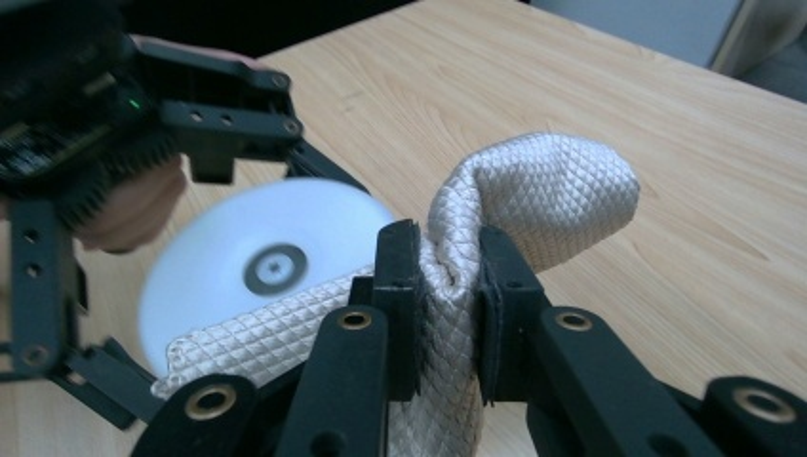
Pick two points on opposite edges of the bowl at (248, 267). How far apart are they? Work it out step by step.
Real size ≈ 7.6 cm
Edge pixels: (140, 315), (367, 195)
Size in the image = √((367 - 140)² + (315 - 195)²) = 257 px
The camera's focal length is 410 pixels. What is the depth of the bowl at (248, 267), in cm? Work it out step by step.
Depth = focal length · real size / size in the image = 410 · 7.6 / 257 = 12.1 cm
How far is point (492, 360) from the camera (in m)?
0.077
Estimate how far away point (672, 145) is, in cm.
32.3
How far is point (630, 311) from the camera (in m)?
0.232
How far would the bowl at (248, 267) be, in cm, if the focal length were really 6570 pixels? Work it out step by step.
Depth = focal length · real size / size in the image = 6570 · 7.6 / 257 = 194.3 cm
